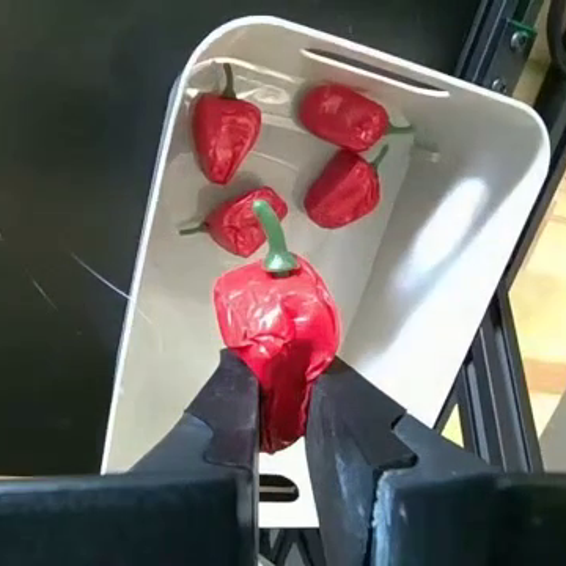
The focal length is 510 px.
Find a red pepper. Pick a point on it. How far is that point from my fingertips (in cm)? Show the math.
Where the fingertips would meet: at (293, 373), depth ≈ 10.9 cm
Red pepper: at (277, 321), depth ≈ 9.4 cm
Ahead = object depth − fingertip depth = 9.4 − 10.9 = -1.5 cm
Right of the fingertips ≈ -0.4 cm
Down from the fingertips ≈ -1.2 cm
Total distance = √(ahead² + right² + down²) = √((-1.5)² + (-0.4)² + (-1.2)²) = 2.0 cm
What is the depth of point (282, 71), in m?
0.226
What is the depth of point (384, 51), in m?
0.241
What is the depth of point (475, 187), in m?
0.218
